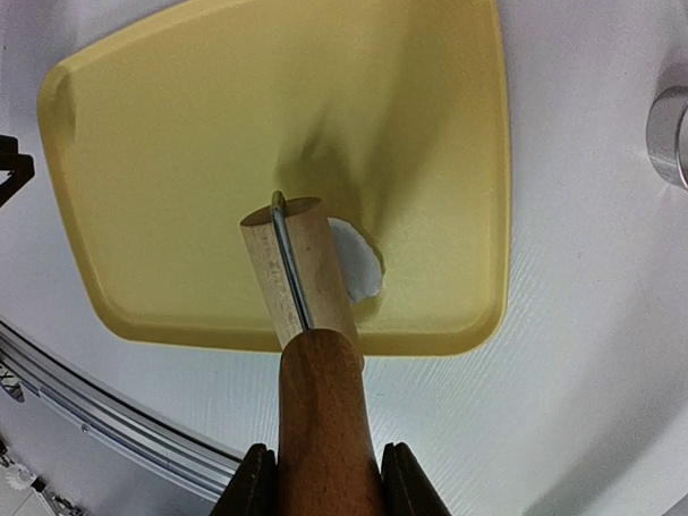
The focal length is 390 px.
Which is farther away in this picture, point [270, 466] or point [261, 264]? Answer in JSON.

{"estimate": "point [261, 264]"}

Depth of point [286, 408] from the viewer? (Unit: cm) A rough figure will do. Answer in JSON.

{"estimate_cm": 10}

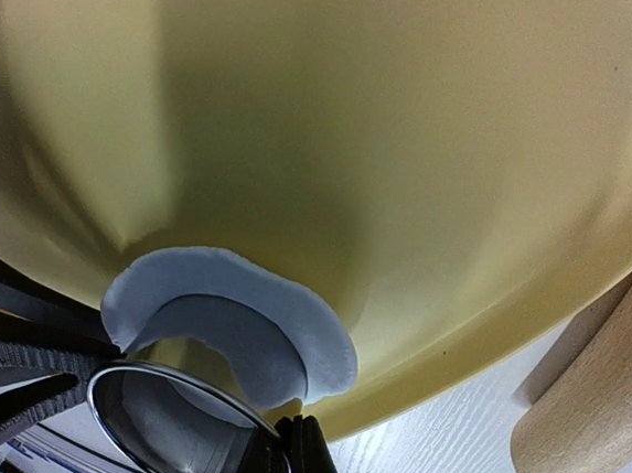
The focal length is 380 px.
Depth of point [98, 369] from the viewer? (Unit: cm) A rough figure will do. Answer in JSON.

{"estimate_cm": 8}

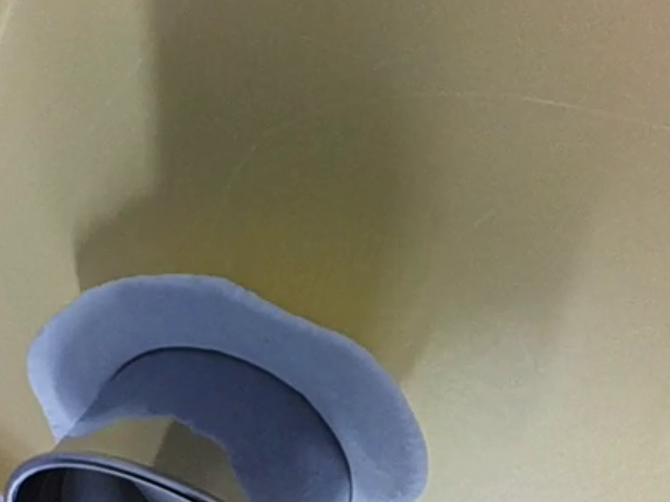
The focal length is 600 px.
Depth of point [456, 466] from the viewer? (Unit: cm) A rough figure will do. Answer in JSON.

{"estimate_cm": 13}

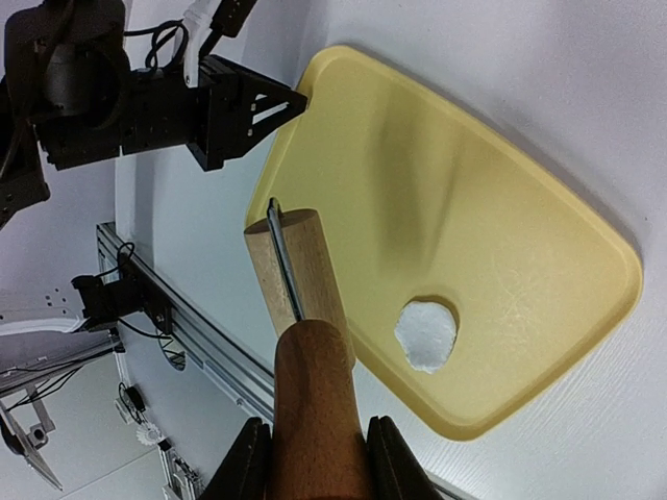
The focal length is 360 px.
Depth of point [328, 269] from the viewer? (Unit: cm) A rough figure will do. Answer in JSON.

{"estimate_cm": 18}

